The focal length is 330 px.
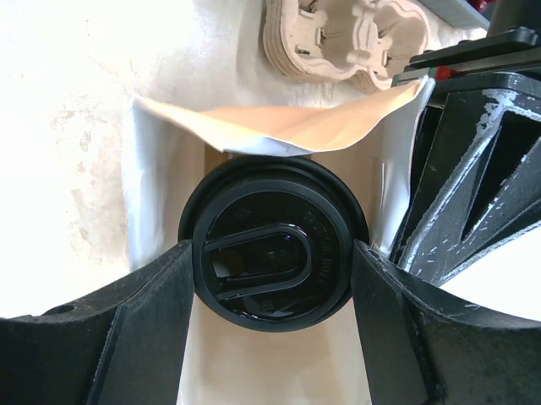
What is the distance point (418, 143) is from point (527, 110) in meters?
0.037

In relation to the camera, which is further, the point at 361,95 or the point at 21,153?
the point at 361,95

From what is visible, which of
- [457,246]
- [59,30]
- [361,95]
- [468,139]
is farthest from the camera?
[361,95]

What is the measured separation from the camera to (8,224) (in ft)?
0.955

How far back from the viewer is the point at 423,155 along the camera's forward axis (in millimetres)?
126

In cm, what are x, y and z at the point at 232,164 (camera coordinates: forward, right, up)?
(13.9, -1.8, 1.8)

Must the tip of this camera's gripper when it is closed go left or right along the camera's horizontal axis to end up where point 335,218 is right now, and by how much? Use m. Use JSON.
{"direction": "right", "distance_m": 0.025}

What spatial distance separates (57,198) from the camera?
305 mm

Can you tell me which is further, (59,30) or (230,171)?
(59,30)

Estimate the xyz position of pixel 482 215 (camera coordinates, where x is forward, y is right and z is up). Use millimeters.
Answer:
(118, 73, -3)

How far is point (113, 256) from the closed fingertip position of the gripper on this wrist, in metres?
0.255

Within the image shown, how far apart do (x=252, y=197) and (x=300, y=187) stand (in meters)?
0.020

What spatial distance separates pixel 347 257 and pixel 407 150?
0.161 feet

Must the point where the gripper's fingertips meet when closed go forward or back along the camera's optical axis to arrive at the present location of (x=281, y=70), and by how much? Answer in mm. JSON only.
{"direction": "forward", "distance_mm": 191}

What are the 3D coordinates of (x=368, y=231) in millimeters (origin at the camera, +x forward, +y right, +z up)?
(145, 40, -10)

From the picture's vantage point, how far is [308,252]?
0.139 m

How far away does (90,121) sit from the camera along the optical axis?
307 mm

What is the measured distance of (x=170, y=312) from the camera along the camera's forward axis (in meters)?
0.103

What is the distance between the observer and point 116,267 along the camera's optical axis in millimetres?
343

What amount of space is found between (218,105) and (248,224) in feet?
0.846

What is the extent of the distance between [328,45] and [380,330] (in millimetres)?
346

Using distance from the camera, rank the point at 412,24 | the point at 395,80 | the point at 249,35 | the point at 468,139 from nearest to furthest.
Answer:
1. the point at 468,139
2. the point at 395,80
3. the point at 249,35
4. the point at 412,24

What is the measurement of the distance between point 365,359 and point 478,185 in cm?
7.2

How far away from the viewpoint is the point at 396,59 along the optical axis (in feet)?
1.380

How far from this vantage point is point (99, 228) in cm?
32.8

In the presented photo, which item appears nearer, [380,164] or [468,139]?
[468,139]

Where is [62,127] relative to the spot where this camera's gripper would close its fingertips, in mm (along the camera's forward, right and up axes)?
(148, -193, 90)
